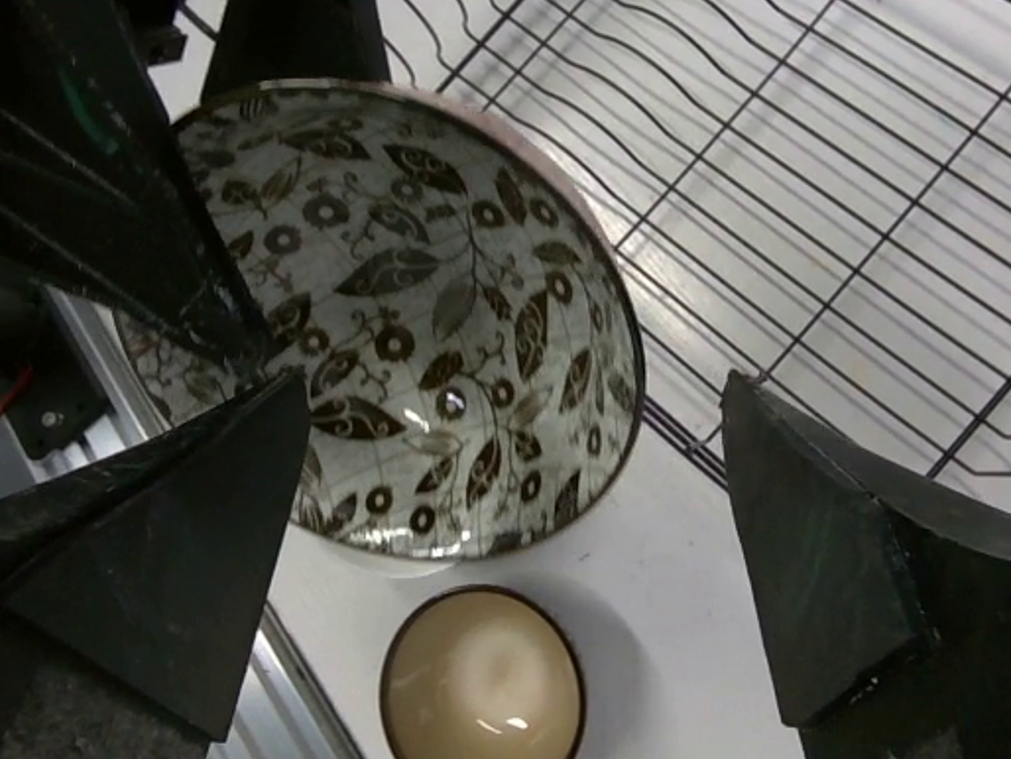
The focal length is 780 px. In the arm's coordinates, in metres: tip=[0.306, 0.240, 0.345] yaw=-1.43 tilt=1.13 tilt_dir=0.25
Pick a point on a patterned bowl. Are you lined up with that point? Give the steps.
Patterned bowl: at (425, 262)
Where the gripper would land, going straight down: (552, 412)
Error right in the picture ≈ -0.030 m
Error up in the picture ≈ 0.037 m
Picture right, in the arm's axes = (cos(yaw), sin(yaw)) = (cos(-1.43), sin(-1.43)) = (0.140, -0.990)
Picture up, in the arm's axes = (-sin(yaw), cos(yaw)) = (0.990, 0.140)
Move = error right × picture right + error up × picture up = -0.030 × (0.140, -0.990) + 0.037 × (0.990, 0.140) = (0.032, 0.035) m
Target = tip + move = (0.306, 0.240) + (0.032, 0.035) = (0.338, 0.275) m
Distance to move = √(0.032² + 0.035²) = 0.047 m
Lined up (within 0.02 m)? 0.047 ≥ 0.02, so no
